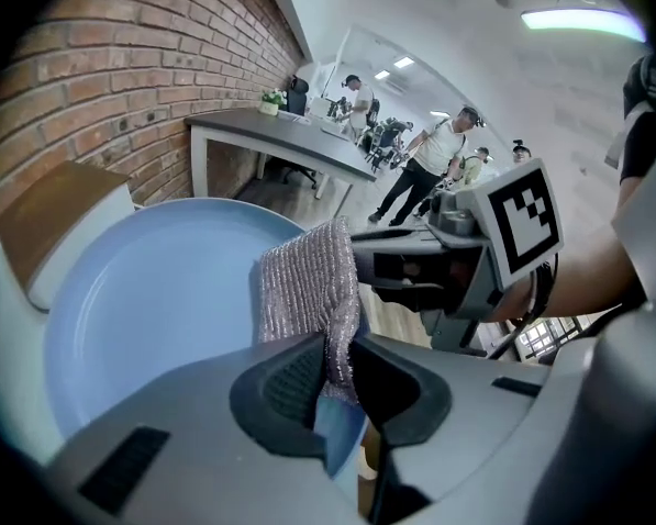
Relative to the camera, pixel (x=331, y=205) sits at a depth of 2005 millimeters.
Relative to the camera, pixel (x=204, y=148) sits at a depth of 556 millimeters.
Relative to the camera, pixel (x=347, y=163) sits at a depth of 630 millimeters.
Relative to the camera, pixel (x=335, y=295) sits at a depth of 113 millimeters.
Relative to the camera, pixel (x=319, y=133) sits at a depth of 915 millimeters.
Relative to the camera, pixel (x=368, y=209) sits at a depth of 2409 millimeters.
